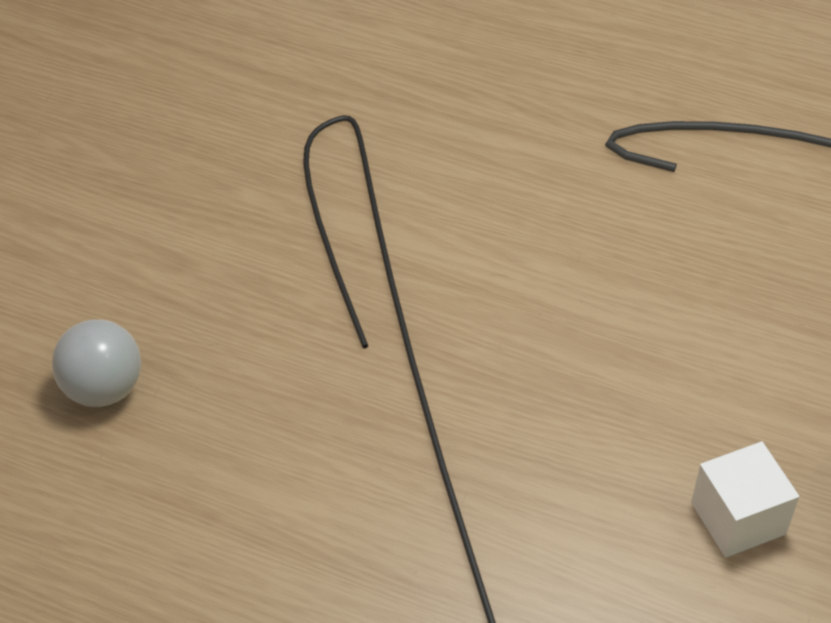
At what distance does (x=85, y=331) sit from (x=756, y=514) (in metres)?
0.32

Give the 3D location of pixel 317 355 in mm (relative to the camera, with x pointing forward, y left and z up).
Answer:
(764, 49, -22)

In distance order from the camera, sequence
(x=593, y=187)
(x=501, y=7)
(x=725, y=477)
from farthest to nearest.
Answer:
(x=501, y=7) > (x=593, y=187) > (x=725, y=477)

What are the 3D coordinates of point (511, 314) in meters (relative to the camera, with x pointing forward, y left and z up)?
(0.780, -0.049, -0.001)

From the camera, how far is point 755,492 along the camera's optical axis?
26.50 inches

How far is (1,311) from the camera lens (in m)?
0.79

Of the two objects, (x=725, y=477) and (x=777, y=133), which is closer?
(x=725, y=477)

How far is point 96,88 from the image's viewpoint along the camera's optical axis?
892mm

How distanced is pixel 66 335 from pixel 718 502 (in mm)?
314

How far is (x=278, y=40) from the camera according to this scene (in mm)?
918

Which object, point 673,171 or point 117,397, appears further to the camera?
point 673,171

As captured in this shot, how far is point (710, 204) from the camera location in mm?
829

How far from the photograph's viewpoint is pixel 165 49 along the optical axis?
91.3 cm

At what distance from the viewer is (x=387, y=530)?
699mm

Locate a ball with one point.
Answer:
[96, 363]

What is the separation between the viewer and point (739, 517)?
0.67 meters

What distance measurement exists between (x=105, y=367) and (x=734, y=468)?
0.29 meters

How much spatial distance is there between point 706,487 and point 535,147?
0.25 m
